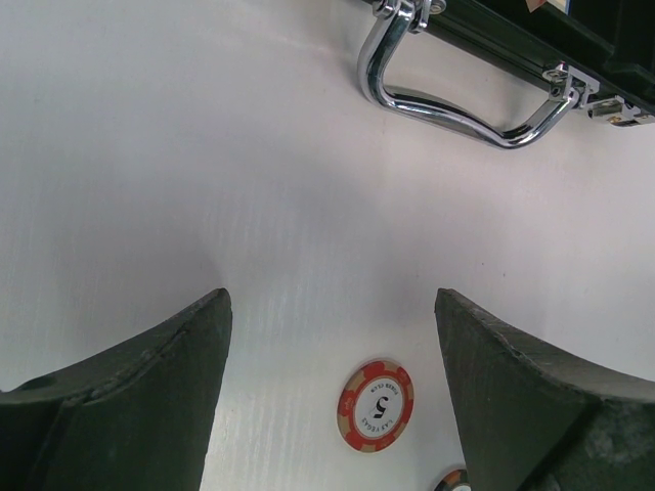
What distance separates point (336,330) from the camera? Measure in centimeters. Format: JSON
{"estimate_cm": 18.0}

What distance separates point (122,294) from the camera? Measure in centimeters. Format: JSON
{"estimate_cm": 13.8}

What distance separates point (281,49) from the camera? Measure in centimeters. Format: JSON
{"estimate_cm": 16.0}

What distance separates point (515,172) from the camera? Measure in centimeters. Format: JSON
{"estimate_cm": 23.2}

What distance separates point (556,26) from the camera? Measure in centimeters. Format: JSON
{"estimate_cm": 17.9}

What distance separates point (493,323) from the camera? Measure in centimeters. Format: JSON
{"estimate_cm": 10.8}

